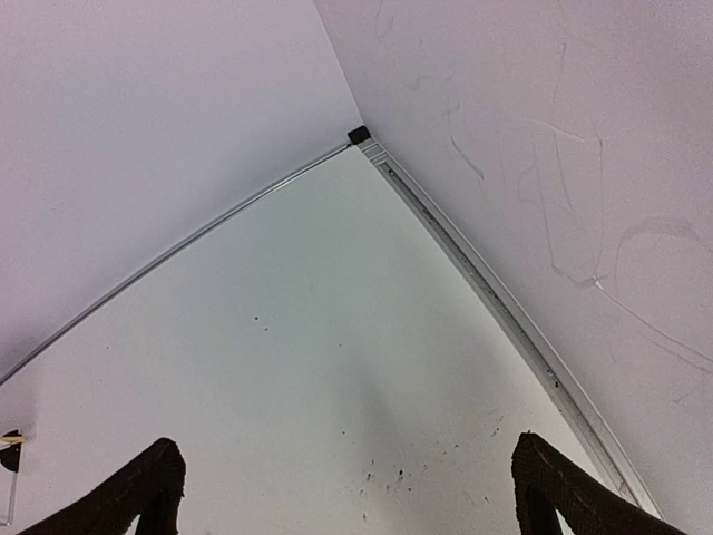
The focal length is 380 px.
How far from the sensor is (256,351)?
38.7cm

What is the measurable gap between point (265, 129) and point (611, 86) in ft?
1.574

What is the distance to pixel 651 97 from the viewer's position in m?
0.095

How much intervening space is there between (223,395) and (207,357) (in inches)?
2.20

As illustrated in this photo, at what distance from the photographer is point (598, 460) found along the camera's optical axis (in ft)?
0.716

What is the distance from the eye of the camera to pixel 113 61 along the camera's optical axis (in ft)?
1.207

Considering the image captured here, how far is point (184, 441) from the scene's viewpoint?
35.2 centimetres

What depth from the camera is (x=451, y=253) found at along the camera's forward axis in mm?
381

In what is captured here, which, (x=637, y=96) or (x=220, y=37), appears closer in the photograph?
(x=637, y=96)

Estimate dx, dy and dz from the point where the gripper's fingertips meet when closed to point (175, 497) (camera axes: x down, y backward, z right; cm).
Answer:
(1.3, 0.7, -5.0)

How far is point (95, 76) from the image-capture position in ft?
1.211

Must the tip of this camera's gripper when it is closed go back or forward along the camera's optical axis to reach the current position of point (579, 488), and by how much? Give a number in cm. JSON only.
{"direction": "back", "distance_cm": 3.2}

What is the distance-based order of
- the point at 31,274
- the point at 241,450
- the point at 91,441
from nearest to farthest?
the point at 241,450, the point at 91,441, the point at 31,274

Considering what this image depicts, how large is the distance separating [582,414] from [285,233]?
0.382 meters

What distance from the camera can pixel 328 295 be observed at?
15.61 inches

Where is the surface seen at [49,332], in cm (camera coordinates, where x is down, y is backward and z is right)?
(12.9, -59.6, -59.3)

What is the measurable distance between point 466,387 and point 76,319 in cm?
67.4

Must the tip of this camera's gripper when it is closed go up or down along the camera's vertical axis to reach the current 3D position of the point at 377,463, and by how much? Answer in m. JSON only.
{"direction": "down", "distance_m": 0.105}

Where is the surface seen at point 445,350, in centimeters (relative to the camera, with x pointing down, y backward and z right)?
(7.1, -31.7, 8.3)

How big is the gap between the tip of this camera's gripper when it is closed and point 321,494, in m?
0.231

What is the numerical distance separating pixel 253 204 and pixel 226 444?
0.334m

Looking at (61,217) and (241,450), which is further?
(61,217)

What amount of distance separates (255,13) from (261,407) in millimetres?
456

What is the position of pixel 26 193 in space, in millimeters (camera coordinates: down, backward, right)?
(-110, -420, -474)

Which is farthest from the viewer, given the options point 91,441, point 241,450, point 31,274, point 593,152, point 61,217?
point 31,274

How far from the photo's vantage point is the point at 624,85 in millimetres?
104

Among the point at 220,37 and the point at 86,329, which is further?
the point at 86,329
